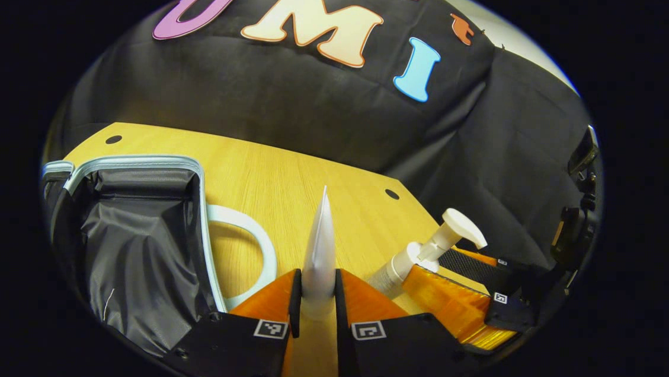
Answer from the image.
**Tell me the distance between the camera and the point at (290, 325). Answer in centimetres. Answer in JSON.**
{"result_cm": 6.3}

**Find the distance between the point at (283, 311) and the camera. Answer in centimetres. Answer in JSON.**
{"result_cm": 7.6}

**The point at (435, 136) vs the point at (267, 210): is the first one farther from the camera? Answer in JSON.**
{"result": true}

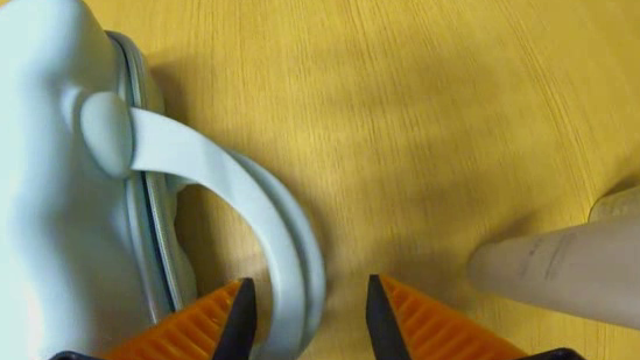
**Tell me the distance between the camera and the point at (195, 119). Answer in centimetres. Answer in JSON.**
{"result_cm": 22.7}

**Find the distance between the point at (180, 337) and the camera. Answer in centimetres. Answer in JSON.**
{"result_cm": 9.7}

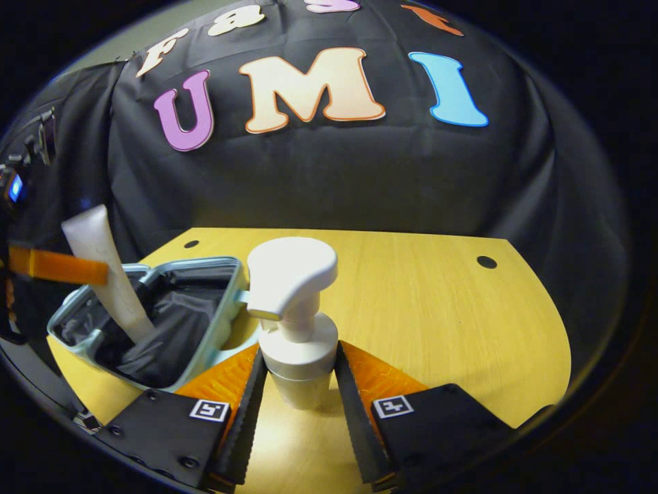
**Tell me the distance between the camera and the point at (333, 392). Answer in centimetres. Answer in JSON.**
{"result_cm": 20.7}

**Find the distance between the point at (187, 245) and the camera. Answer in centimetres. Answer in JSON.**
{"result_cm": 62.3}

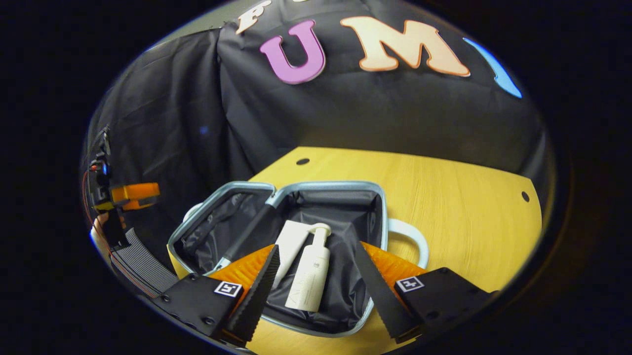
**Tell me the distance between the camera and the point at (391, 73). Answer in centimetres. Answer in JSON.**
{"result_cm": 33.0}

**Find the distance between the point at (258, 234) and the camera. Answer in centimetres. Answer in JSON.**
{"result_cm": 26.7}

